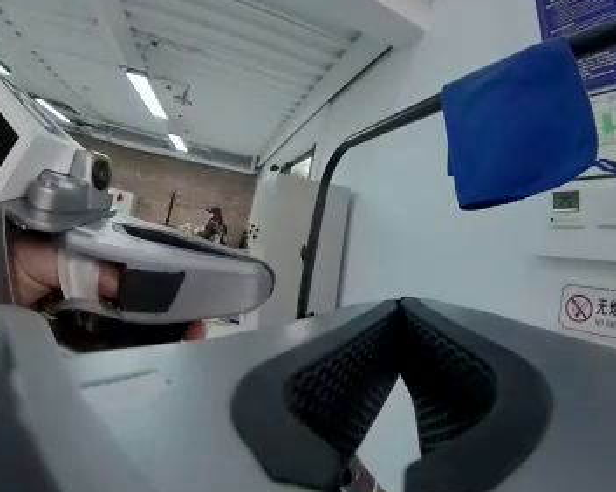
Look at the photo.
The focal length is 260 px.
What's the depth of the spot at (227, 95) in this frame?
~2.83 meters
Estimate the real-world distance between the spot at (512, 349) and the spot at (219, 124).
~4.59 meters
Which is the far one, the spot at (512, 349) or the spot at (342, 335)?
the spot at (342, 335)
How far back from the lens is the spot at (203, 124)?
~4.10 meters
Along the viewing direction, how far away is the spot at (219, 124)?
~3.98 meters
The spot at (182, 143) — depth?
~4.56 meters
